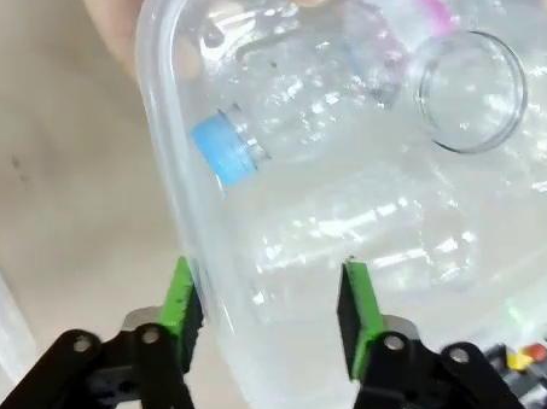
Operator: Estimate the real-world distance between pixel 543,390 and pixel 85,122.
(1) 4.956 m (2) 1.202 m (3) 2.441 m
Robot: 2
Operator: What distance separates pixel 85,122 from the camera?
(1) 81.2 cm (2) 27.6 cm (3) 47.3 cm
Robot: 2
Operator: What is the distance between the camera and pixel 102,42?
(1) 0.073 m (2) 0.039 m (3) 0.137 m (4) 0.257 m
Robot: 4
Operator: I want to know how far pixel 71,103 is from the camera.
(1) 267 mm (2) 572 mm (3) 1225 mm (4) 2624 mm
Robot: 1
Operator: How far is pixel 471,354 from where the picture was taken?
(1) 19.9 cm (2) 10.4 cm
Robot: 2
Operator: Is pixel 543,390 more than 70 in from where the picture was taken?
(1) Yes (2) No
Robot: 2
